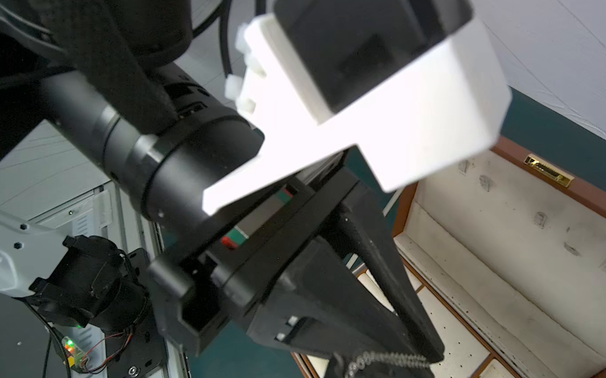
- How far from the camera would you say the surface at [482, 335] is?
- It's 290 millimetres away.
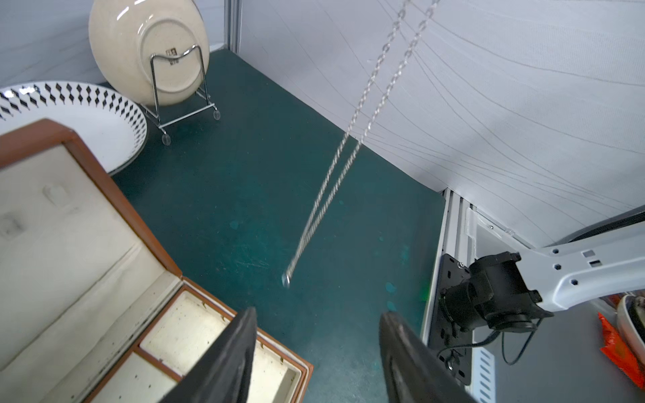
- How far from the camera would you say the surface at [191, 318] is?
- It's 237 millimetres away.
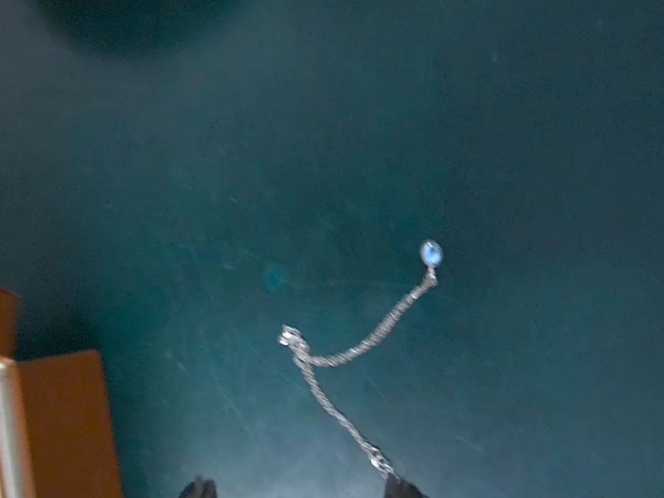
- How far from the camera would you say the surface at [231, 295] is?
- It's 218 millimetres away.
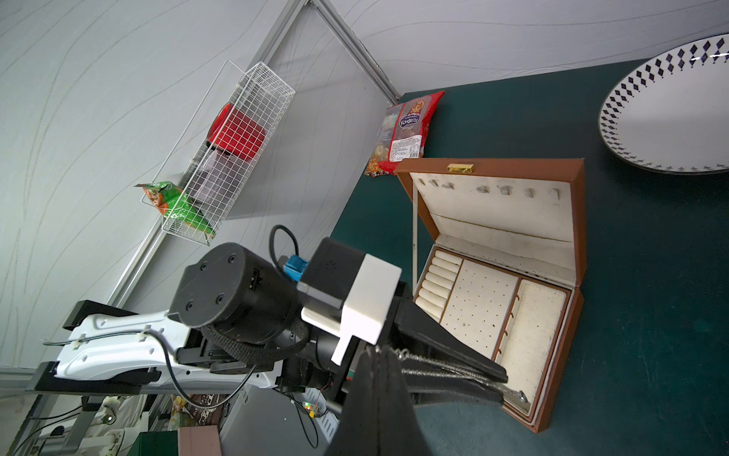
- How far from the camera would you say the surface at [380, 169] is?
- It's 766 millimetres away.
